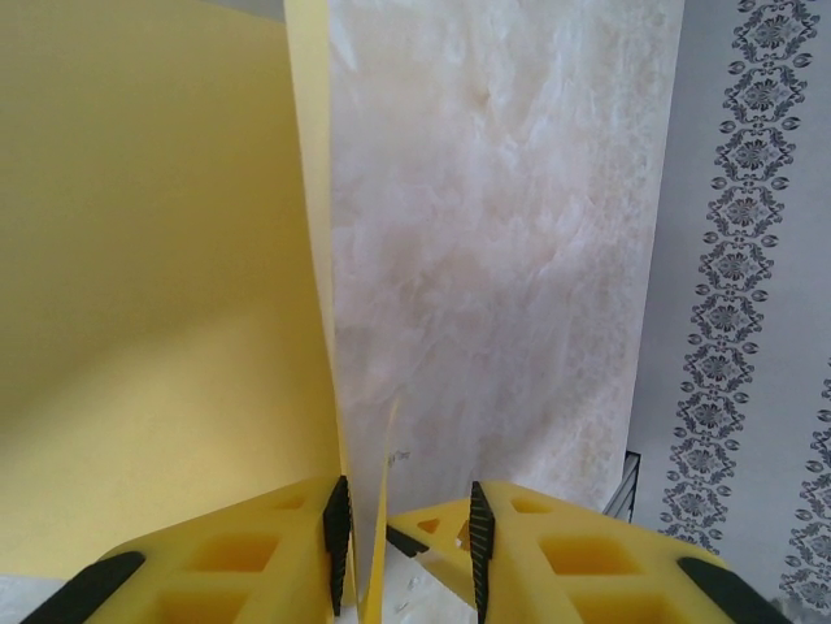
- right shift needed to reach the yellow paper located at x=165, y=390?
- no
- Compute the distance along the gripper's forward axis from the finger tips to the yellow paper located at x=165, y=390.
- 30 mm forward.
